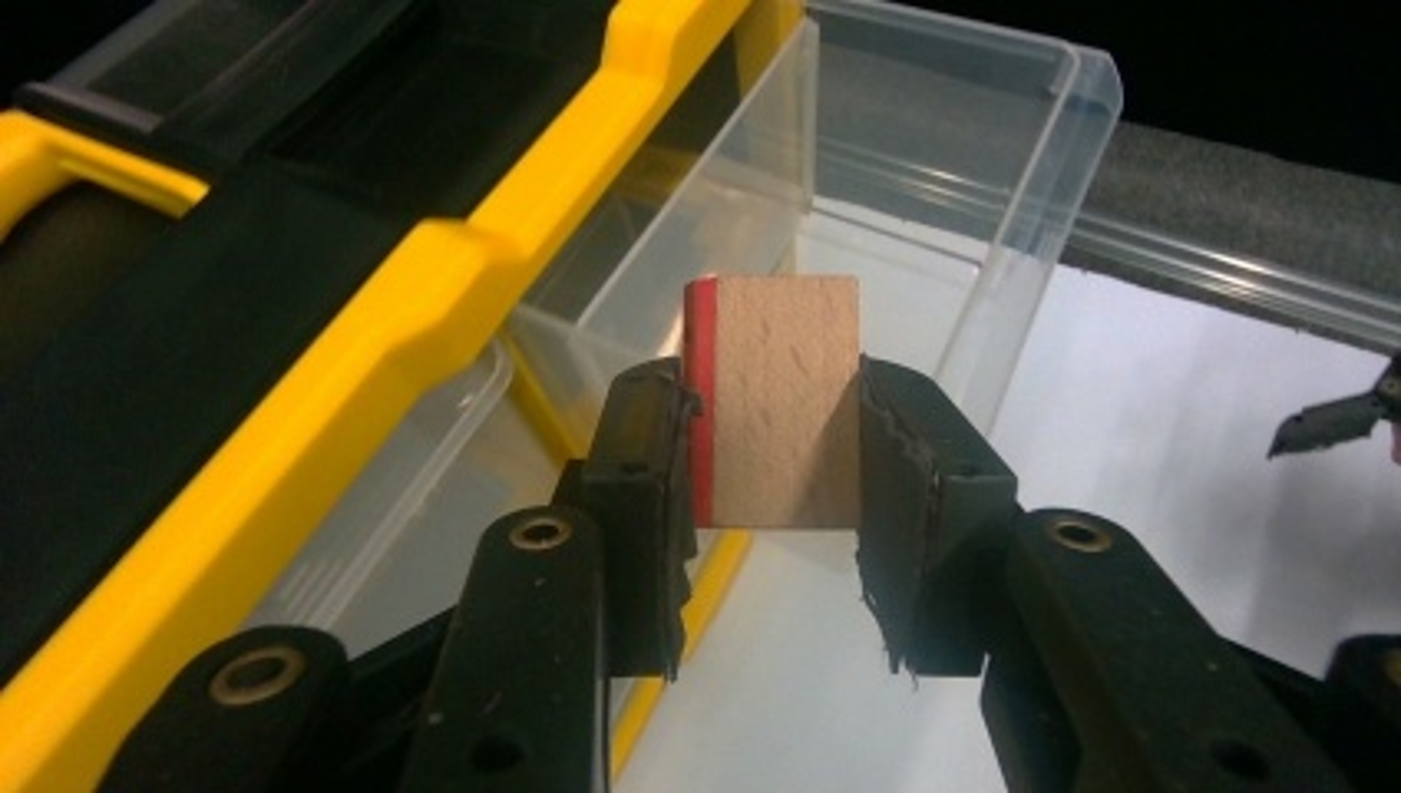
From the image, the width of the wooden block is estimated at 0.8 in.
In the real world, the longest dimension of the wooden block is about 1.2 in.
